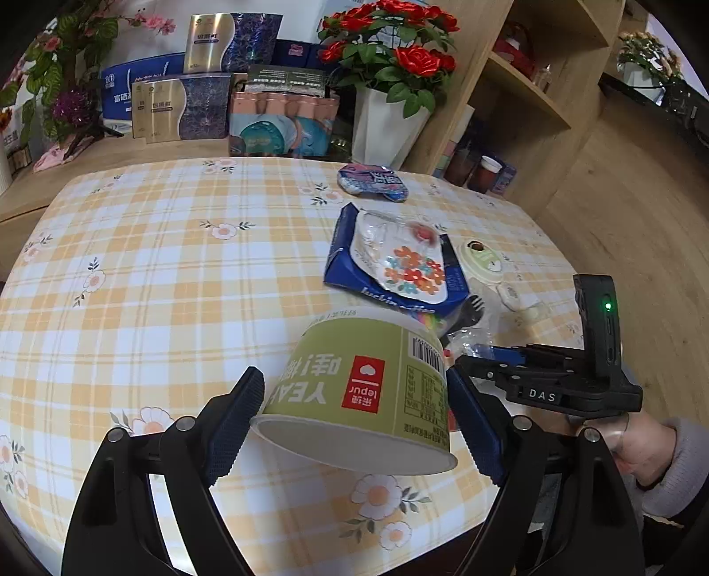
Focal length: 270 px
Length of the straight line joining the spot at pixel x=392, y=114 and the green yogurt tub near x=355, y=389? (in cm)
55
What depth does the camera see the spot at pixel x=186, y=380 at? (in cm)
18
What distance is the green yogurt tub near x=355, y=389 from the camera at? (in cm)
8
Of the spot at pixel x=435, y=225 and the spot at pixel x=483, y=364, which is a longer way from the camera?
spot at pixel x=435, y=225
